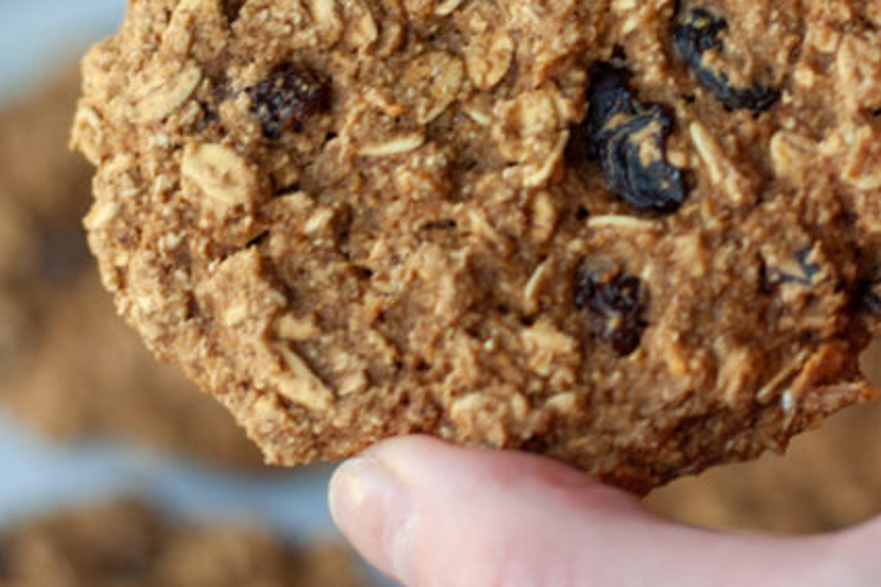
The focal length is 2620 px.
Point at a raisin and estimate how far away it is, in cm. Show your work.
Pixel: (631, 144)
Endpoints: (595, 65), (664, 212)
Size in pixels = √((664 − 595)² + (212 − 65)²) = 162 px
Actual size ≈ 1.6 cm
Depth = focal length × actual size ÷ size in pixels = 2620 × 1.6 ÷ 162 = 25.9 cm
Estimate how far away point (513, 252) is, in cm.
25.6
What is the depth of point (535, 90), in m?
0.259
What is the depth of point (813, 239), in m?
0.257
